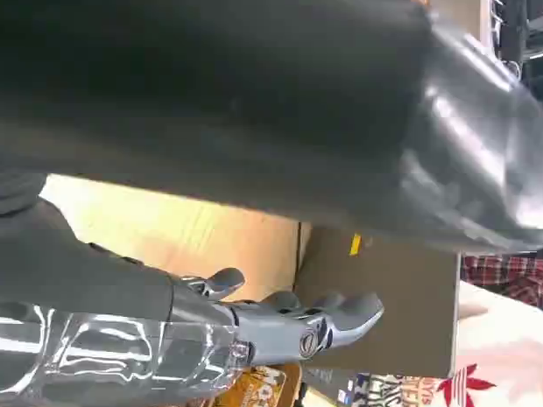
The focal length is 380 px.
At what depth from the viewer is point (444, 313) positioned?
0.32 meters

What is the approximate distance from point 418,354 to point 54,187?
1.054ft

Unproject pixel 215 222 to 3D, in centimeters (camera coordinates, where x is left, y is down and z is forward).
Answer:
(6.1, 2.1, 42.2)

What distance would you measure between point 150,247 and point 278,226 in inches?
8.55

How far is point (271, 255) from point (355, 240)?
0.370 feet

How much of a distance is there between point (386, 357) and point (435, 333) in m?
0.06

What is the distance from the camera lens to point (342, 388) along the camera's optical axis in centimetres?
62.3

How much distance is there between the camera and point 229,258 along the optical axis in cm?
43.6

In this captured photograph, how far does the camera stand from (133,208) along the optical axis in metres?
0.33

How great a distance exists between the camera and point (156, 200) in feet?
1.17

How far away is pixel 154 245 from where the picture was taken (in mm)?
350

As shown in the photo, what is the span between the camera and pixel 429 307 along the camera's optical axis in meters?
0.34

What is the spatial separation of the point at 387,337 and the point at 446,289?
7.6 centimetres

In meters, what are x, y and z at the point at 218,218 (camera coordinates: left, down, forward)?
(0.058, 0.017, 0.426)

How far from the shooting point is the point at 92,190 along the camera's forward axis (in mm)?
304

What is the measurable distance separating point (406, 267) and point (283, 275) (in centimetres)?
19.1

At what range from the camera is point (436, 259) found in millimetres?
355

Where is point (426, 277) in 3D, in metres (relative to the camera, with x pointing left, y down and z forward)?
(-0.150, 0.072, 0.357)
